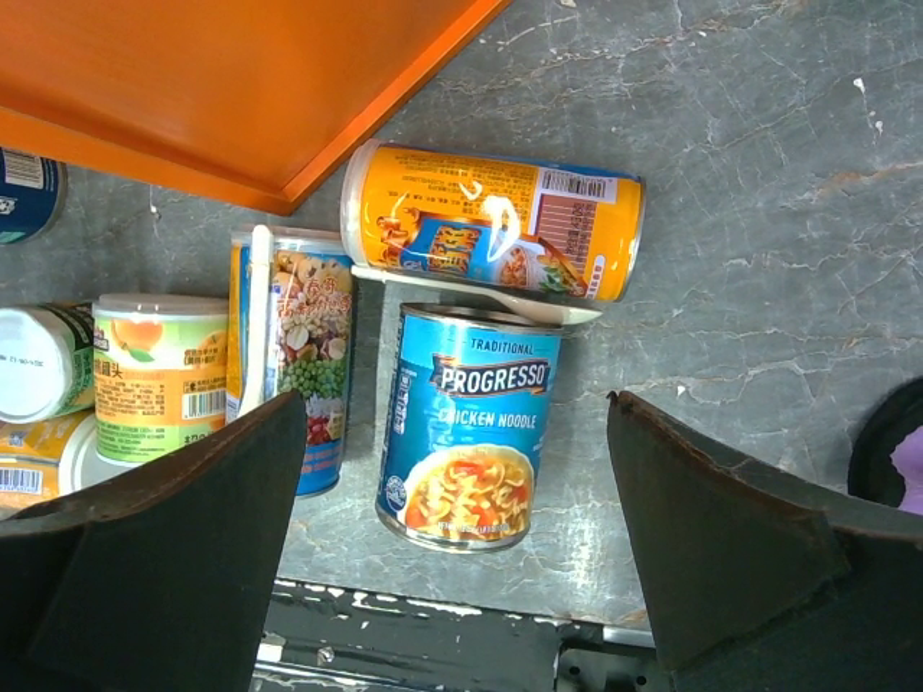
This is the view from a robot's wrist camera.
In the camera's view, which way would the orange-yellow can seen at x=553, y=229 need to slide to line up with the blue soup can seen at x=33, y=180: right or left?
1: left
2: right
1
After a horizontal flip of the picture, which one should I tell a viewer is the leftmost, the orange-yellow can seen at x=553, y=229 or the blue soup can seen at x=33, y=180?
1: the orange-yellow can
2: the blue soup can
1
